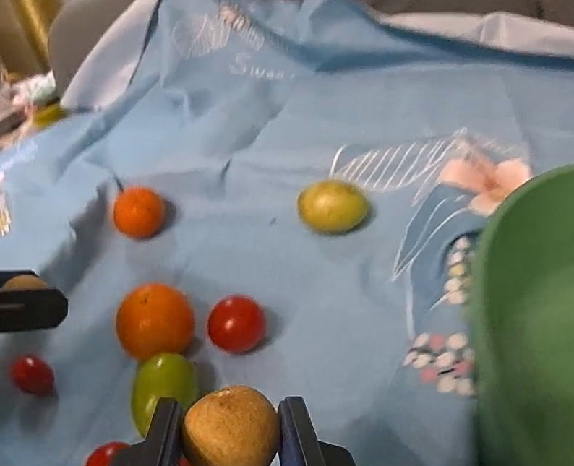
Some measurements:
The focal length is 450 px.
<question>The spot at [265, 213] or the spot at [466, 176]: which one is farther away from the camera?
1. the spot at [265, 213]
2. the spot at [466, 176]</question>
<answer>1.</answer>
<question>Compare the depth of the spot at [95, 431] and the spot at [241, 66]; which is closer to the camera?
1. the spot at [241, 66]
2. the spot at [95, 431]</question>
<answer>2.</answer>
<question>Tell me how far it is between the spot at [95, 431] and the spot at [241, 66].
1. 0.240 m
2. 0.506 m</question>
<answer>2.</answer>
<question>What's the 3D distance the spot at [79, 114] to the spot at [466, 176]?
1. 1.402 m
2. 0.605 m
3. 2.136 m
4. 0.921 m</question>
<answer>2.</answer>
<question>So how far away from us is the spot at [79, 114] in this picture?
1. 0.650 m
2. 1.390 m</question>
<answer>1.</answer>
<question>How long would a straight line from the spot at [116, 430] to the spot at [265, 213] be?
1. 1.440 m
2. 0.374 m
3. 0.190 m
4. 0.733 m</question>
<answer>3.</answer>
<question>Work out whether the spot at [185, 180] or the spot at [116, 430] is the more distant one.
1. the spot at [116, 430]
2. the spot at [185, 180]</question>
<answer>2.</answer>
